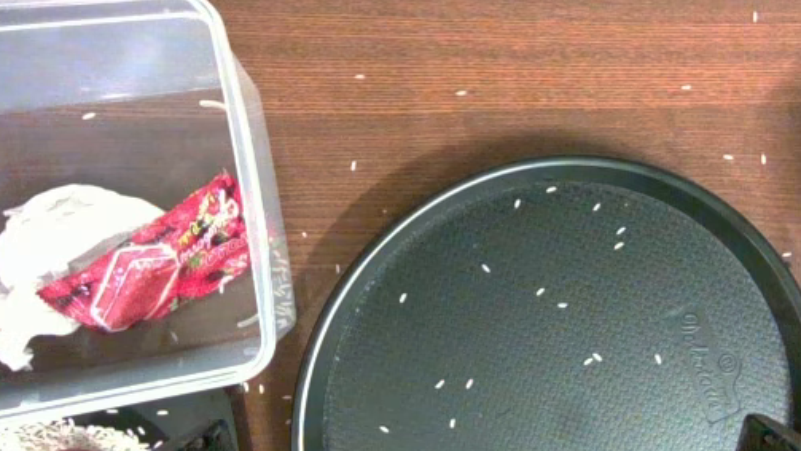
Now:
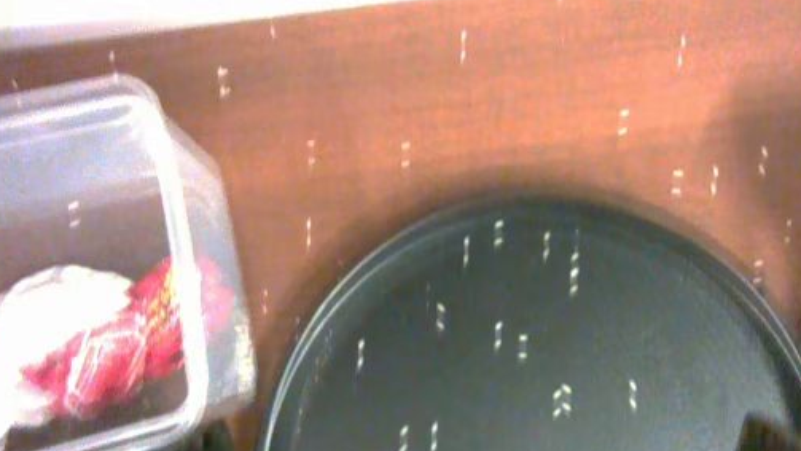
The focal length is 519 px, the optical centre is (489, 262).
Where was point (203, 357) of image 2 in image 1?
[273, 314]
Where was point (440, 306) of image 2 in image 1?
[484, 266]
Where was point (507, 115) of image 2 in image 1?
[568, 73]
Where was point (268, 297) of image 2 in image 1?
[306, 240]
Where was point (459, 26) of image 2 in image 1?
out of view
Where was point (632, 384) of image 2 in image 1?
[658, 357]
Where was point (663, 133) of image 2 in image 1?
[720, 112]
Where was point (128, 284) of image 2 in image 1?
[157, 211]
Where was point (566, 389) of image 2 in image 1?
[597, 356]
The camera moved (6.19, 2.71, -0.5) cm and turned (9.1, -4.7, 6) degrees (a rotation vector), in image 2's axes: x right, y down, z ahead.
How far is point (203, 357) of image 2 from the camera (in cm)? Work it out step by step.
Same point in image 1: (273, 314)
Lens distortion: small
With the camera's turn undone = (273, 314) rotated by (-9.1, 4.7, -6) degrees = (326, 417)
Shift in x = 326 − 203 = 123 px
Pixels from centre = 326 − 489 = -163 px
Depth = (focal length × move right − pixels from centre × move ahead) ÷ shift = (519 × 6.19 − (-163) × (-0.5)) ÷ 123 = (3212.61 − 81.5) ÷ 123 = 3131.11 ÷ 123 = 25.5 cm
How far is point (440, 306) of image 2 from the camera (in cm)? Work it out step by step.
Same point in image 1: (484, 266)
Lens distortion: small
With the camera's turn undone = (484, 266) rotated by (-9.1, 4.7, -6) degrees = (532, 348)
Shift in x = 532 − 440 = 92 px
Pixels from centre = 532 − 489 = 43 px
Depth = (focal length × move right − pixels from centre × move ahead) ÷ shift = (519 × 6.19 − 43 × (-0.5)) ÷ 92 = (3212.61 − (-21.5)) ÷ 92 = 3234.11 ÷ 92 = 35.2 cm
